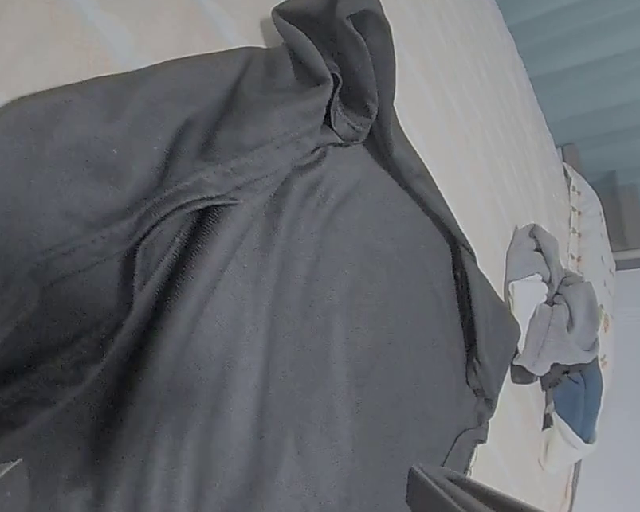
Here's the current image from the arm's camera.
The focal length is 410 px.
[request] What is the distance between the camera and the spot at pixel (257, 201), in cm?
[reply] Looks like 20.4 centimeters.
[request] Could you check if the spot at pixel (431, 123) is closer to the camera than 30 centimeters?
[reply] nope
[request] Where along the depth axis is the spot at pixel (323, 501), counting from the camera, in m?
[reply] About 0.239 meters.
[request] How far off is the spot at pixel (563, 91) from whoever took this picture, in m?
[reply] Looks like 1.431 meters.
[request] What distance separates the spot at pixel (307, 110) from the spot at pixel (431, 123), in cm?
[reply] 27.2 centimeters
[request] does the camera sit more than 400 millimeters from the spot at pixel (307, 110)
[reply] nope
